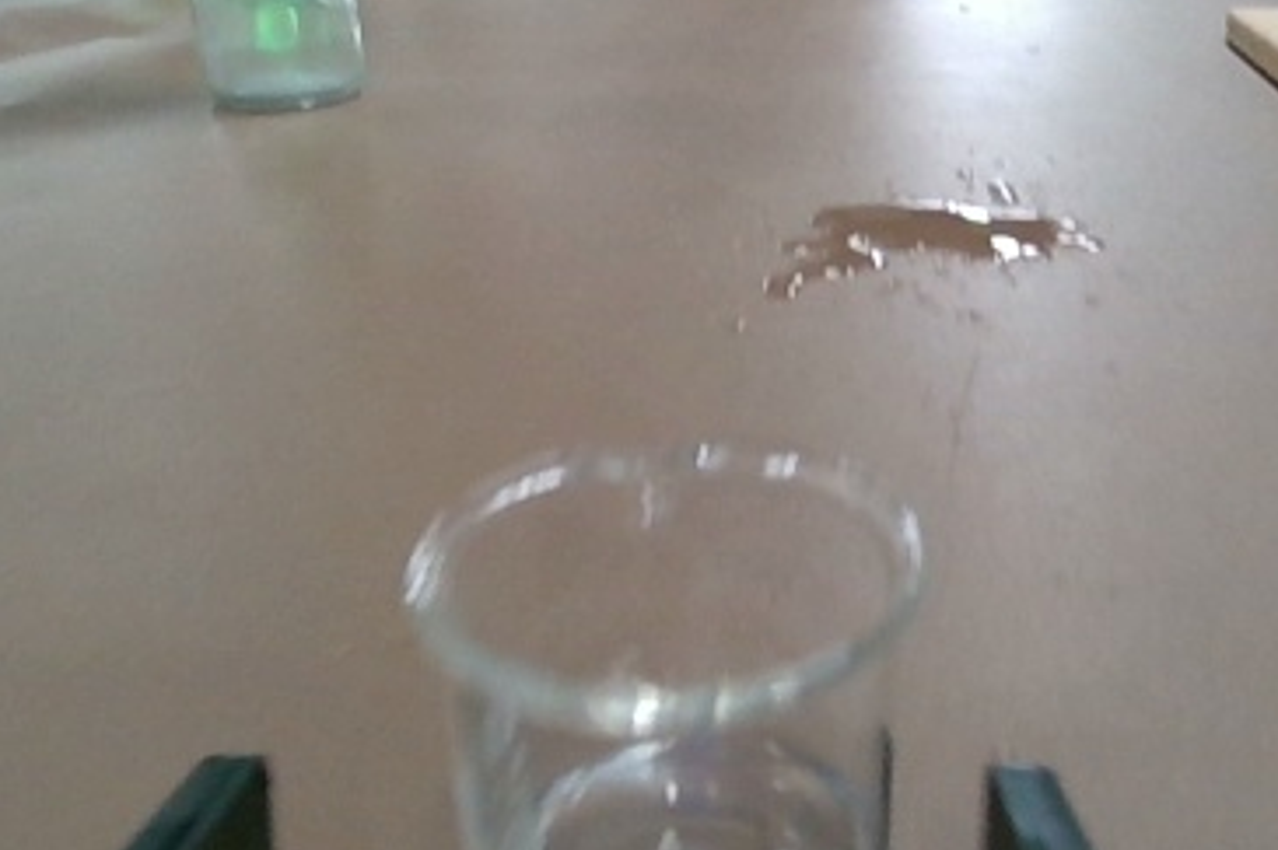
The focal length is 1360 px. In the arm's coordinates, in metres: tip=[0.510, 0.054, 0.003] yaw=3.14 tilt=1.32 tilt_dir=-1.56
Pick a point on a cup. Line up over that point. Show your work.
Cup: at (663, 634)
Spot straight below the gripper: (641, 803)
Error right in the picture ~ 0.000 m
Error up in the picture ~ 0.053 m
Picture right, in the arm's axes = (cos(yaw), sin(yaw)) = (cos(3.14), sin(3.14)) = (-1.000, 0.002)
Picture up, in the arm's axes = (-sin(yaw), cos(yaw)) = (-0.002, -1.000)
Move = error right * picture right + error up * picture up = 0.000 * (-1.000, 0.002) + 0.053 * (-0.002, -1.000) = (0.000, -0.053) m
Target = tip + move = (0.510, 0.054) + (0.000, -0.053) = (0.510, 0.001) m
Length of the move = sqrt(0.000**2 + (-0.053)**2) = 0.053 m
Already lined up (within 0.02 m)? 0.053 >= 0.02, so no
